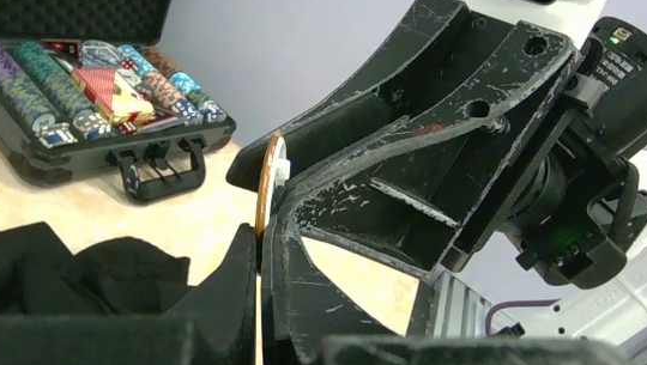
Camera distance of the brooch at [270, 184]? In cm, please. 14.6cm
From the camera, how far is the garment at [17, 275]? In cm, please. 38.9cm
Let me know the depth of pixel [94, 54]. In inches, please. 26.8in
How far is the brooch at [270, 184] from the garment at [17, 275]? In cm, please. 34.1cm
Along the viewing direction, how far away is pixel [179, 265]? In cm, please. 55.7cm
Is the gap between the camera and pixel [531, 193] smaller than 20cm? No
